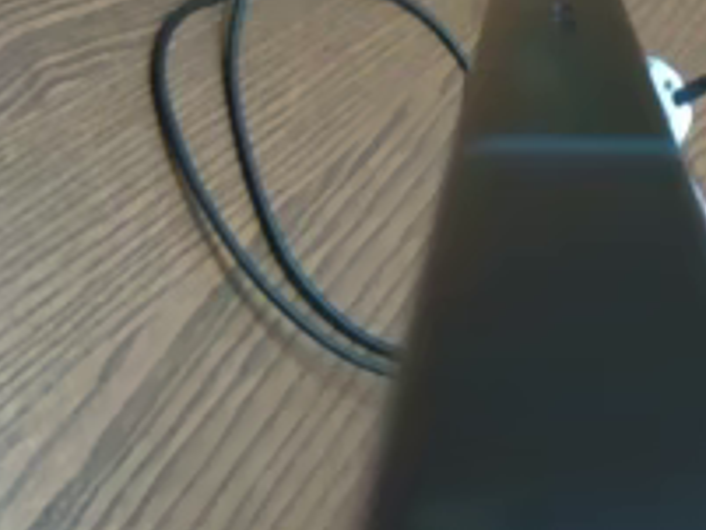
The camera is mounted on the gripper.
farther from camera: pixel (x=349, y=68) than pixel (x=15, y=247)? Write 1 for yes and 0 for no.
1
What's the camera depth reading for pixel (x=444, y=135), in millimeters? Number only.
548
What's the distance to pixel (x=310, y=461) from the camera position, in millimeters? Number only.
430
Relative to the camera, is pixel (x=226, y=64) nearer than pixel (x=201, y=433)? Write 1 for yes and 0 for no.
0
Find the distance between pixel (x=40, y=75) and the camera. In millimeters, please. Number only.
416
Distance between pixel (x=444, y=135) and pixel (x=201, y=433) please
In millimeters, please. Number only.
209
